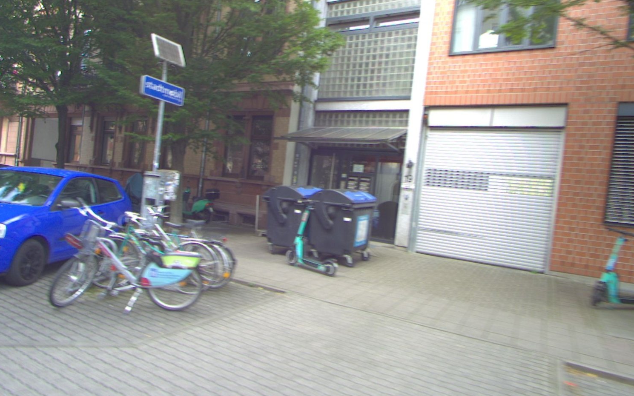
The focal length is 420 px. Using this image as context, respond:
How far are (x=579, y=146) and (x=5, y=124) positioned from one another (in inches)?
1019

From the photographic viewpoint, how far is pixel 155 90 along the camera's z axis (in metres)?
6.79

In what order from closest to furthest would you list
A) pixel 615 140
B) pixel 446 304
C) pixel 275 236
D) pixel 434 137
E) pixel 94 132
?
pixel 446 304 → pixel 275 236 → pixel 615 140 → pixel 434 137 → pixel 94 132

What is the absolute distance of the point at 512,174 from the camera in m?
10.4

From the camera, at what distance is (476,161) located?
10.8m

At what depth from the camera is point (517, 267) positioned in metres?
10.2

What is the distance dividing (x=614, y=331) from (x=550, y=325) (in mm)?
824

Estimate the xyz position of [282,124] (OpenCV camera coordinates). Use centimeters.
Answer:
(-112, -223, 1335)

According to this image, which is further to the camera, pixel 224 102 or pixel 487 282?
pixel 224 102

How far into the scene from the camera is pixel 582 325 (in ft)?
19.2

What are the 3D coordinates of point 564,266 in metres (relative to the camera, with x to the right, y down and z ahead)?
(5.47, 1.46, 9.62)

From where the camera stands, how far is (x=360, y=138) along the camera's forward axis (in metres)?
10.7

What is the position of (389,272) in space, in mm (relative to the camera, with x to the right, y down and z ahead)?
(1396, 1397, 8197)

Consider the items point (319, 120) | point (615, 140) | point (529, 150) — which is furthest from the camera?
point (319, 120)

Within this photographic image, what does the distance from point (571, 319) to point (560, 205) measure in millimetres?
4321

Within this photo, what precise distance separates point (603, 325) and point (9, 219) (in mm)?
7842

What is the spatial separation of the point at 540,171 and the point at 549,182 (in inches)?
13.1

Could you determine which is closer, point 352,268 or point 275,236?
point 352,268

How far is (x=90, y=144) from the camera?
706 inches

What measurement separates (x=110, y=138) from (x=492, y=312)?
17.3 metres

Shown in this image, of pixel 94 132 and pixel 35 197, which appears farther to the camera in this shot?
pixel 94 132

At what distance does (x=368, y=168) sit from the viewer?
1405cm

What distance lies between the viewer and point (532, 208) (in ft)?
33.4
